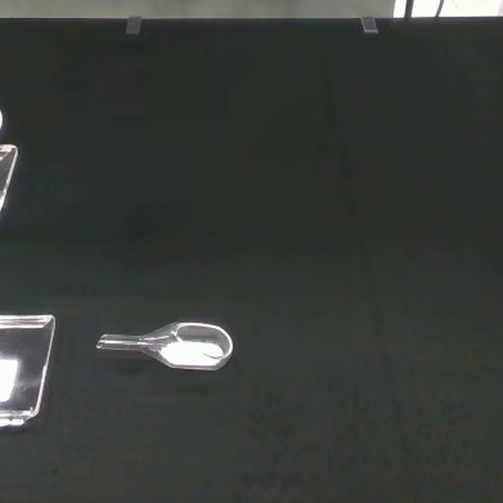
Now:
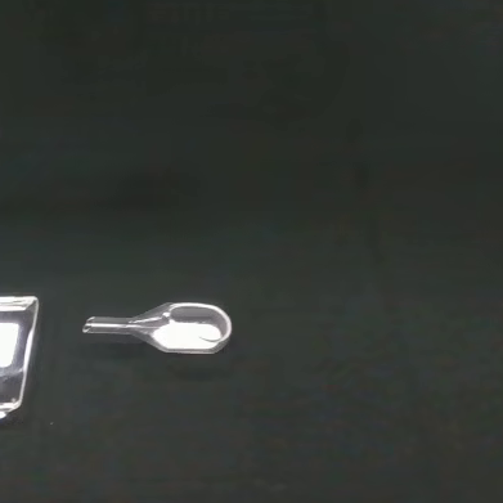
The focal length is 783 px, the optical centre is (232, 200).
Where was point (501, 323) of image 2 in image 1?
[482, 348]
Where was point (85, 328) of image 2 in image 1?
[99, 344]
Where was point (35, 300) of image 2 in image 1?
[52, 318]
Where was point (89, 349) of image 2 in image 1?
[102, 363]
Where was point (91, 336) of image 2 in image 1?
[104, 352]
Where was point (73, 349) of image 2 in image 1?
[88, 363]
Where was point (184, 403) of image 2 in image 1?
[188, 414]
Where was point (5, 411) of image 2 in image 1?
[24, 418]
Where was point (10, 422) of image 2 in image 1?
[28, 429]
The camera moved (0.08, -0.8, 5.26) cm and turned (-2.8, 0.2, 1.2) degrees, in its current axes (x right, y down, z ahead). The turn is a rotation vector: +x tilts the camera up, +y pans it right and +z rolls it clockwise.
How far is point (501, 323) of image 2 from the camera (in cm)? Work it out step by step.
In image 1: (482, 348)
Lens distortion: small
Corrected for the turn = (482, 348) rotated by (2.8, -0.2, -1.2) degrees = (480, 303)
Parallax in x = 480 - 501 = -21 px
Pixels from centre = 480 - 232 = 248 px
Depth = (focal length * move right - pixels from centre * move ahead) / parallax = (783 * 0.08 - 248 * 5.26) / (-21) = (62.64 - 1304.48) / (-21) = -1241.84 / (-21) = 59.1 cm
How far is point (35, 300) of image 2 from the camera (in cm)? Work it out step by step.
In image 1: (52, 318)
Lens distortion: small
Corrected for the turn = (52, 318) rotated by (2.8, -0.2, -1.2) degrees = (52, 283)
Parallax in x = 52 - 35 = 17 px
Pixels from centre = 52 - 232 = -180 px
Depth = (focal length * move right - pixels from centre * move ahead) / parallax = (783 * 0.08 - (-180) * 5.26) / 17 = (62.64 - (-946.8)) / 17 = 1009.44 / 17 = 59.4 cm
